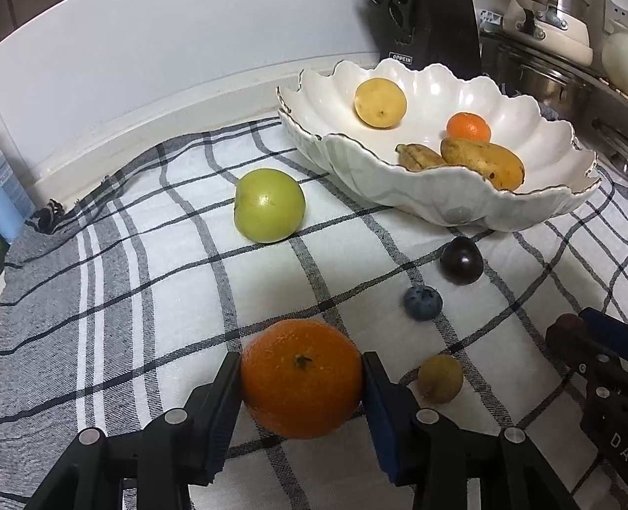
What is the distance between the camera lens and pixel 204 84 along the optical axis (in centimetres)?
33.2

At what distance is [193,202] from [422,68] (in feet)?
1.045

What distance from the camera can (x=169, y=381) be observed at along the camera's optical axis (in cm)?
14.2

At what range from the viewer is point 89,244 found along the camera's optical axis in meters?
0.227

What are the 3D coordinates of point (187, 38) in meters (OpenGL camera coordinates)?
(-0.147, 0.268, -0.277)

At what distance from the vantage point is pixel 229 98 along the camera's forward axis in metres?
0.346

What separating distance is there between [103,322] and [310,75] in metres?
0.291

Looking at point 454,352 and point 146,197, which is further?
point 146,197

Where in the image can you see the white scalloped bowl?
(453, 193)

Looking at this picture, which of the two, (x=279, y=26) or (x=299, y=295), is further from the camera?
(x=279, y=26)

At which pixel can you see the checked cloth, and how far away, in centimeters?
[156, 292], 18.4 centimeters

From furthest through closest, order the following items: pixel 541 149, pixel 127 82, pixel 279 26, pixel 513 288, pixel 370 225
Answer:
1. pixel 279 26
2. pixel 127 82
3. pixel 541 149
4. pixel 370 225
5. pixel 513 288

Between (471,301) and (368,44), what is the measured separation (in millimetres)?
423

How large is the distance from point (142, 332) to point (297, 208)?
12.6 cm

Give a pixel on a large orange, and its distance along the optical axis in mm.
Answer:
[302,378], 91 mm

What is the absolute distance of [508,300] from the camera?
0.536 feet

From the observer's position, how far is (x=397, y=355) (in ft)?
0.483

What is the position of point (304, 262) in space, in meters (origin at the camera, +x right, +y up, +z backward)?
(-0.006, -0.005, -0.193)

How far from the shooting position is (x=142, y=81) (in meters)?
0.286

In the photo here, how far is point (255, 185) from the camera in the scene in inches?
7.09
